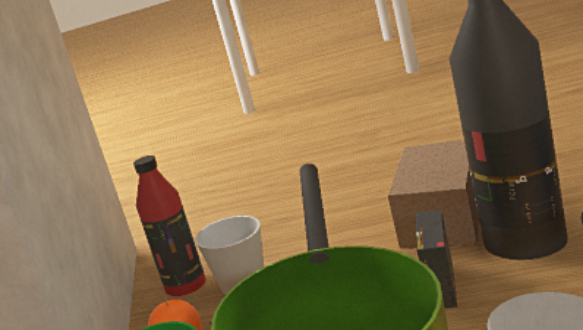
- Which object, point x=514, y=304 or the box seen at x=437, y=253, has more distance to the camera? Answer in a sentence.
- The box seen at x=437, y=253 lies farther out.
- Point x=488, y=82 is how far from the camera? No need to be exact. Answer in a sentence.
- The depth is 77 cm.
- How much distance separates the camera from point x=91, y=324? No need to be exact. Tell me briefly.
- Roughly 71 cm from the viewpoint.
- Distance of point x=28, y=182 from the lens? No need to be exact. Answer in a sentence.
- I'd say 63 cm.
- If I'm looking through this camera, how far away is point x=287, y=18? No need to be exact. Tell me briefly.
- Close to 279 cm.
